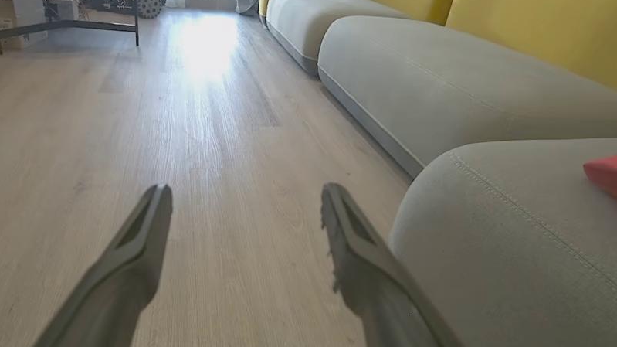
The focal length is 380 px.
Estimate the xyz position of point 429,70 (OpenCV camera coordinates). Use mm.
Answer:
(332, -286, 1081)

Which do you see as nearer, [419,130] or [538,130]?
[538,130]

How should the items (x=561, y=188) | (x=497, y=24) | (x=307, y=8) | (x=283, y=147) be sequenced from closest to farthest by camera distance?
(x=561, y=188), (x=283, y=147), (x=497, y=24), (x=307, y=8)

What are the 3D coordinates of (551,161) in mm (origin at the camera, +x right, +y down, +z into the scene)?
(354, -19, 596)

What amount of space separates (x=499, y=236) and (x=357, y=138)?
0.931 m

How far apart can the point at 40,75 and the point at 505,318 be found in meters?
1.869

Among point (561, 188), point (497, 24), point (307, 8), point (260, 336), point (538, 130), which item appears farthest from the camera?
point (307, 8)

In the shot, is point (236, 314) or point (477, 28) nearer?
point (236, 314)

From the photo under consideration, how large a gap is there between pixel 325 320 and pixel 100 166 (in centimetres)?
74.5

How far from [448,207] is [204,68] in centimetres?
160.7

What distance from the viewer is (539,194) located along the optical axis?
0.534 meters

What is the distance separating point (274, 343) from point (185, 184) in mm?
515

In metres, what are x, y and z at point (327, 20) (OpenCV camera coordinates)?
(0.091, -0.740, 1.811)

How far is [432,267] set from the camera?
2.074 ft

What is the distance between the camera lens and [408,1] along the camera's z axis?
81.92 inches

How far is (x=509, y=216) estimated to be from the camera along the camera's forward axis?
527 mm

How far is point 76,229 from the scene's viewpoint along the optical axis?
78.9 cm

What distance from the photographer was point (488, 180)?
577 mm

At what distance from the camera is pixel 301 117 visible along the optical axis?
1515 mm

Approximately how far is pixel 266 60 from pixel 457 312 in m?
1.839

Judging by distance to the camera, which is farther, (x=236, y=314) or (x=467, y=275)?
(x=236, y=314)

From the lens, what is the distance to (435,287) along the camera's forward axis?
0.624 meters

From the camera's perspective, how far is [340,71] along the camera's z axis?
5.128 feet
